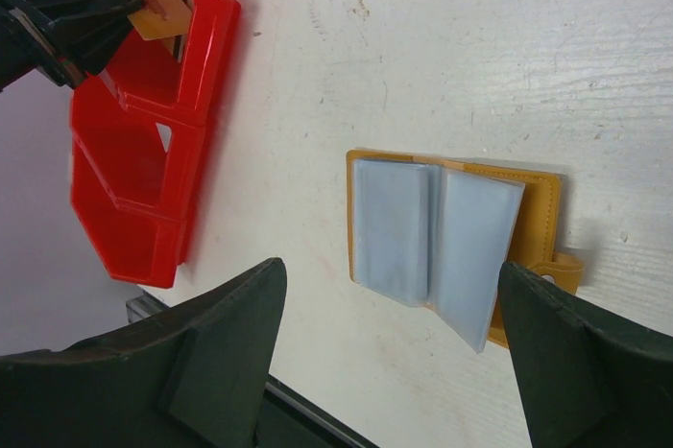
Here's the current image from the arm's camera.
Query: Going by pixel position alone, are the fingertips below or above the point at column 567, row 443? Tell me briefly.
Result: In the image, the fingertips are above the point at column 567, row 443.
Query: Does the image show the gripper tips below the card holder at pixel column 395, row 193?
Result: Yes.
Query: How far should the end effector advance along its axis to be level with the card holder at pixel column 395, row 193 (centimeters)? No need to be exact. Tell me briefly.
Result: Estimated 11 centimetres.
